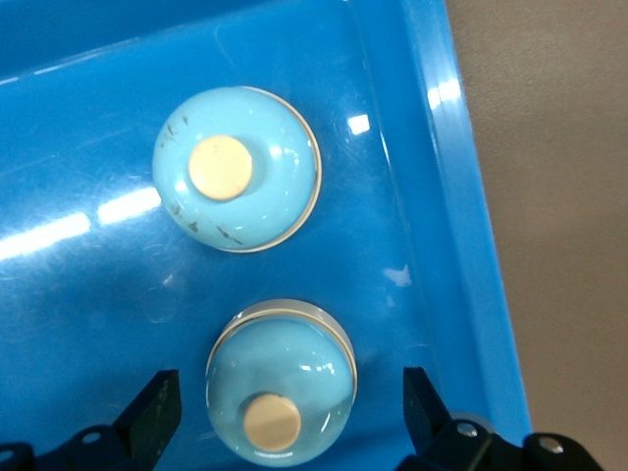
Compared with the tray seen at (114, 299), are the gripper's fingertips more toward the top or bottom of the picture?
The gripper's fingertips are closer to the bottom edge than the tray seen at (114, 299).
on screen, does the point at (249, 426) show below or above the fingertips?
The point at (249, 426) appears below the fingertips in the picture.
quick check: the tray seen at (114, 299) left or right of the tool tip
My answer: left.
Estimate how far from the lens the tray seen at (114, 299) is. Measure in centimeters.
Estimated at 16.7 centimeters.
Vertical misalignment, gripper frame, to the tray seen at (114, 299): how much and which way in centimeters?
A correction of 3.1 centimeters up.
